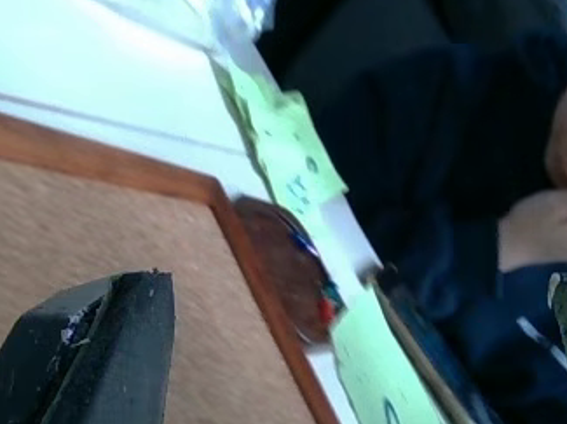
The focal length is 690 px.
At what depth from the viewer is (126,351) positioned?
3.00 inches

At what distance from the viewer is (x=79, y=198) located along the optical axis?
242mm

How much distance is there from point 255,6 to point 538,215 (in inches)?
11.45

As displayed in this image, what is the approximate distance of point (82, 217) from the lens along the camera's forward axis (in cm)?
23.7

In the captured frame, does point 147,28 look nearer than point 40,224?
No

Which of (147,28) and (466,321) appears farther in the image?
(466,321)

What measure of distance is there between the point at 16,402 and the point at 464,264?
0.580m

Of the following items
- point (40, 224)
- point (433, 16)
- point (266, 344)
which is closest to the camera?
point (40, 224)

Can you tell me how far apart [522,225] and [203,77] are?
0.304 m

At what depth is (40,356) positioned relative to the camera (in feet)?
0.226

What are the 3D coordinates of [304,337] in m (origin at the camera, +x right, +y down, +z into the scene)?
(0.010, 0.061, 0.332)

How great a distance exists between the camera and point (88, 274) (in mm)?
219

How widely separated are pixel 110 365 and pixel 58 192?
17.4 cm

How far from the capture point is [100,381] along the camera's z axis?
6.7cm

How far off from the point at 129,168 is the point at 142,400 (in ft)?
0.661

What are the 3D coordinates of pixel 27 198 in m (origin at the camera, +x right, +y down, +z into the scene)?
(-0.080, -0.004, 0.216)

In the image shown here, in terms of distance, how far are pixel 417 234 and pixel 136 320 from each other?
0.558 metres

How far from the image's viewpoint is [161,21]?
426mm

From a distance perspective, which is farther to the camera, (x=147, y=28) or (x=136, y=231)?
(x=147, y=28)

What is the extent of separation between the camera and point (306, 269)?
14.85 inches

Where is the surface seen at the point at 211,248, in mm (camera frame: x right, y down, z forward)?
(-33, 17, 314)

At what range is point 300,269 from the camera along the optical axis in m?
0.370

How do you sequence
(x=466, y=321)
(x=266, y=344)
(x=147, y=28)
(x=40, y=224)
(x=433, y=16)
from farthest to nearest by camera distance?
(x=433, y=16) > (x=466, y=321) > (x=147, y=28) > (x=266, y=344) > (x=40, y=224)
